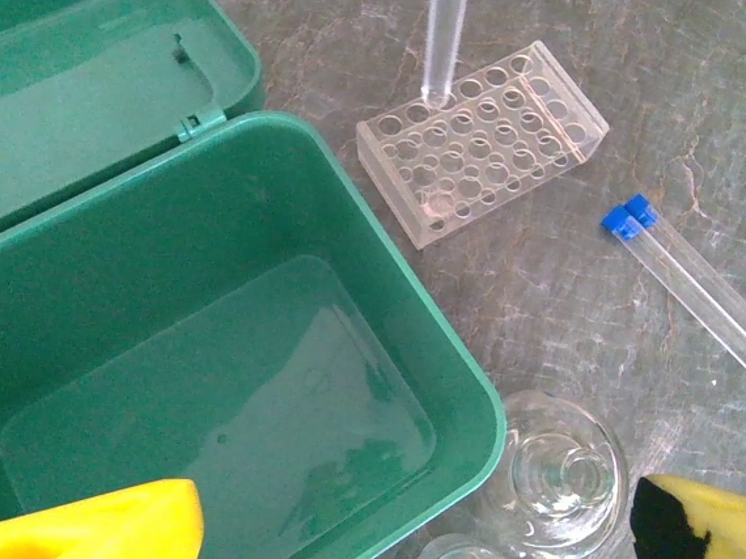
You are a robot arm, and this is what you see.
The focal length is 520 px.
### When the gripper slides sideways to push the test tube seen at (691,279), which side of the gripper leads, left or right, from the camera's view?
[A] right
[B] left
[A] right

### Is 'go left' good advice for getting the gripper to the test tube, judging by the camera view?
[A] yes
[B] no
[B] no

